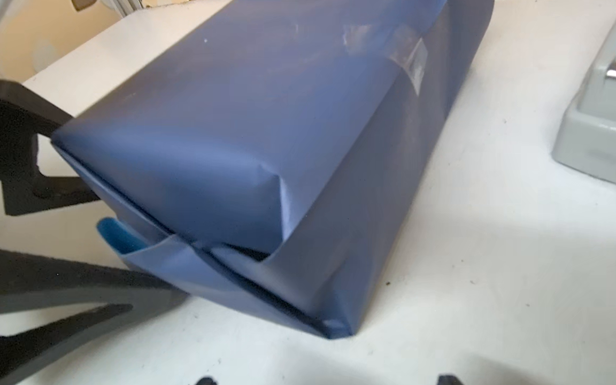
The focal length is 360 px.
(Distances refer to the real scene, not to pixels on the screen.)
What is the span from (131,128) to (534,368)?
0.153 m

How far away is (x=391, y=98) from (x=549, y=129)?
110 mm

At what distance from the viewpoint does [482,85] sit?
21.7cm

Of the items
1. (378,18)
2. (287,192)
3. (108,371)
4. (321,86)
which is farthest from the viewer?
(108,371)

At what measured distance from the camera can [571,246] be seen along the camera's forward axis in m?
0.134

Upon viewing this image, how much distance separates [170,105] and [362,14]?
81 millimetres

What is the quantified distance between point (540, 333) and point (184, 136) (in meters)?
0.132

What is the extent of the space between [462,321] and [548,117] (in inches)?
4.74

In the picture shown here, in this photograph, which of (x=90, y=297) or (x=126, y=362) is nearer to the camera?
(x=90, y=297)

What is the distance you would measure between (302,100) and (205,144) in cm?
3.2

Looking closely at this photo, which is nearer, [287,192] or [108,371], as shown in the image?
[287,192]

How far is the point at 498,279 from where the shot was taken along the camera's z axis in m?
0.135

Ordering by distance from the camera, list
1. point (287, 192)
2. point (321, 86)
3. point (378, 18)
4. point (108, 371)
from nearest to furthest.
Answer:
point (287, 192), point (321, 86), point (378, 18), point (108, 371)

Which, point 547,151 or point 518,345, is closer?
point 518,345

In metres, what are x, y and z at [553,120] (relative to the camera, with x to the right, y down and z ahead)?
(0.129, -0.035, 0.180)

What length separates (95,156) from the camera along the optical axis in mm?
132

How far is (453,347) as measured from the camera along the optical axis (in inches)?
4.89

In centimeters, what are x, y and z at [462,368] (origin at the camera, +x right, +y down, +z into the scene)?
(5.3, 5.6, 11.9)

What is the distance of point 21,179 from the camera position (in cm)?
19.0

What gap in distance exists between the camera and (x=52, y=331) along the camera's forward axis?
0.476ft

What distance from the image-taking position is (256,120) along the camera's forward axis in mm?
109

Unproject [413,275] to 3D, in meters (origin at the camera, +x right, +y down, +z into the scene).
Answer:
(0.044, 0.032, 0.147)

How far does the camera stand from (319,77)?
11.9 centimetres
